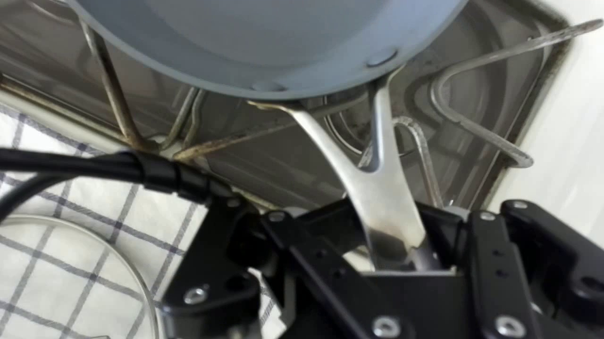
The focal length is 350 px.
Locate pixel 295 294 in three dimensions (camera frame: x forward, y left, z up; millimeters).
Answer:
(95, 2, -34)

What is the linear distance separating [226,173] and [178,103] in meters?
0.06

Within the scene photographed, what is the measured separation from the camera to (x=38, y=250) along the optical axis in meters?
0.22

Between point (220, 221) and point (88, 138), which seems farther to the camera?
point (88, 138)

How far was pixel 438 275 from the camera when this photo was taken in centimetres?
9.4

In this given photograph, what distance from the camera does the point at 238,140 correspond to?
20.1cm

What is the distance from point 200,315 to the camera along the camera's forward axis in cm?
8.0

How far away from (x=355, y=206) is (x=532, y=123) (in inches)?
7.98

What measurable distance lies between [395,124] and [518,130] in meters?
0.11

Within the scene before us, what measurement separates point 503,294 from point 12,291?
0.28 meters

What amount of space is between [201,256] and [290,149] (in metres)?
0.16

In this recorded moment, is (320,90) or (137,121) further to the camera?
(137,121)

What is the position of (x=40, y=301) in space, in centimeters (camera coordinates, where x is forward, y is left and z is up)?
(22.7, 17.2, -8.5)

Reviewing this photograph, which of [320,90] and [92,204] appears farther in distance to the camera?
[92,204]

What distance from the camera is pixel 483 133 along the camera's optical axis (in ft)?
0.71

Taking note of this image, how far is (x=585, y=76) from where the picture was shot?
0.25 m

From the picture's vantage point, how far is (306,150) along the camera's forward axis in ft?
0.82

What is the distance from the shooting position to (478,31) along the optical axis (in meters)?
0.25

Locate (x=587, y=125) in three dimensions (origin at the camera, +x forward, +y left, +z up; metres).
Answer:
(0.255, -0.209, 0.034)

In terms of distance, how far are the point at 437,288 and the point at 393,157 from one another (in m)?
0.06

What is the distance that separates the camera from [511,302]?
75 mm

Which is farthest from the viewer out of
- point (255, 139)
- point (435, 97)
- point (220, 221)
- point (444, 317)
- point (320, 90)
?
point (255, 139)

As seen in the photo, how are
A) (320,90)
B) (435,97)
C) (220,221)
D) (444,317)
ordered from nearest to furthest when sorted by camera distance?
1. (444,317)
2. (220,221)
3. (320,90)
4. (435,97)
